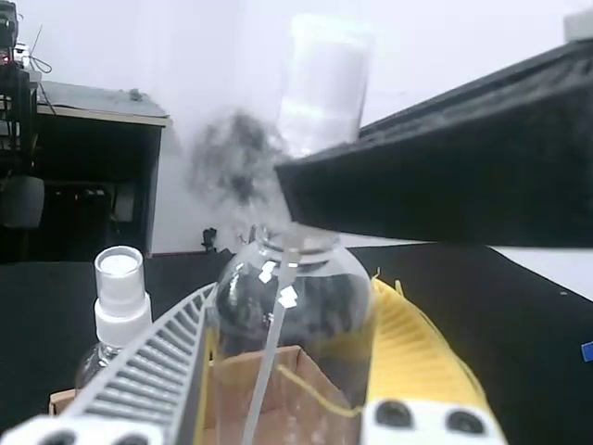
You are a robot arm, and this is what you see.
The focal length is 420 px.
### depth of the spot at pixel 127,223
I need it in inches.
64.0 in.

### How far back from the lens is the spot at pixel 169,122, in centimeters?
158.0 cm.

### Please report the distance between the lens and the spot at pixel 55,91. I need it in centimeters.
143.2 cm.

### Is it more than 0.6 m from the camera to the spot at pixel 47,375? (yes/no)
No.

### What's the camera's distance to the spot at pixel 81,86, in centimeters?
150.8 cm.

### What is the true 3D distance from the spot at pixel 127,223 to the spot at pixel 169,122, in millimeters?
419 mm.

